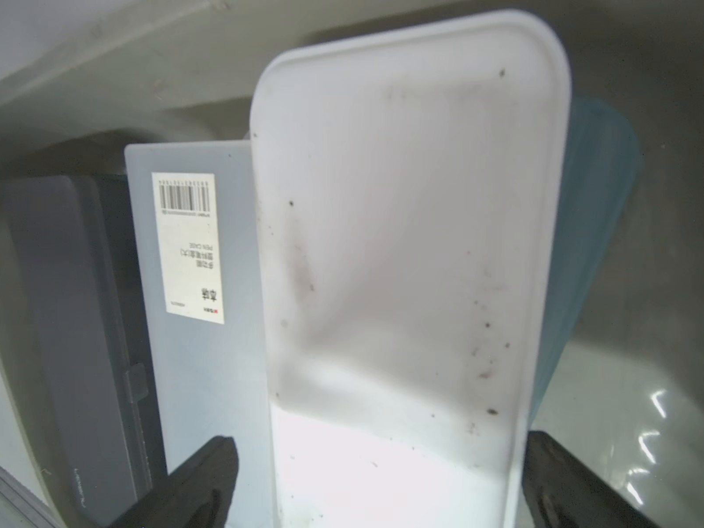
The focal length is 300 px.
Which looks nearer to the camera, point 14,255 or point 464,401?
point 464,401

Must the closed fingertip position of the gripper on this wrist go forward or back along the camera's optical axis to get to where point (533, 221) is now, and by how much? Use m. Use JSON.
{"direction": "back", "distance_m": 0.023}

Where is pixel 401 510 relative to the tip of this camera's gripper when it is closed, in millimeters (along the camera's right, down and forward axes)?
(12, 22, 2)

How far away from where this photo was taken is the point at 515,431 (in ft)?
0.261

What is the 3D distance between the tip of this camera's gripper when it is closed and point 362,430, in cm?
0.3

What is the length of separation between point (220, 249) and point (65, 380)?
0.130m

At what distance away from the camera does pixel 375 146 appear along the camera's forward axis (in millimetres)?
80

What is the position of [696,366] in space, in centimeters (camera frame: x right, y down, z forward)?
(13.3, 3.7, 11.4)

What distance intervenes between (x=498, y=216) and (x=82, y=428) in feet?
0.745

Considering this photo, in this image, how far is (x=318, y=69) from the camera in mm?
81

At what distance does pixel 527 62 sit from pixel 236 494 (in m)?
0.189

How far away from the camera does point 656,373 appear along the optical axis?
0.119m

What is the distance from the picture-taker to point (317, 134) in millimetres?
84

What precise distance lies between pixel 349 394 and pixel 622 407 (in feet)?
0.395

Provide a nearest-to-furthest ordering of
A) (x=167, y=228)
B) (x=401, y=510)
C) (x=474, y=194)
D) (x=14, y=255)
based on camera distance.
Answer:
(x=474, y=194)
(x=401, y=510)
(x=167, y=228)
(x=14, y=255)

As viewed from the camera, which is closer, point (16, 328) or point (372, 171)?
point (372, 171)

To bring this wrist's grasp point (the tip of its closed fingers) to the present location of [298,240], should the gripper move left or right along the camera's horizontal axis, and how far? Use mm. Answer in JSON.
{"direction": "left", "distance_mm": 20}

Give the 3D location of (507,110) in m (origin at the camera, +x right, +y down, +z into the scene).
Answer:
(0.036, -0.033, 0.069)

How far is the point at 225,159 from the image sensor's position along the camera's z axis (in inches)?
4.34

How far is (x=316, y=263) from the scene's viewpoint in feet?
0.297

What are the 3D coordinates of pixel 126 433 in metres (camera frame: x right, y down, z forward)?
(-0.117, 0.082, 0.149)

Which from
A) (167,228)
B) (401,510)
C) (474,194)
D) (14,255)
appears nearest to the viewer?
(474,194)

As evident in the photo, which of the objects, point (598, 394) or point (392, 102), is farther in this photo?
point (598, 394)

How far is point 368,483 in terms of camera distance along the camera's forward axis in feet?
0.319

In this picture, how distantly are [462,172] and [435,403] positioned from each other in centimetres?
6.0

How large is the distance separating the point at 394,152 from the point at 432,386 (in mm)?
61

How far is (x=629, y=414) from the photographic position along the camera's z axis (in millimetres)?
124
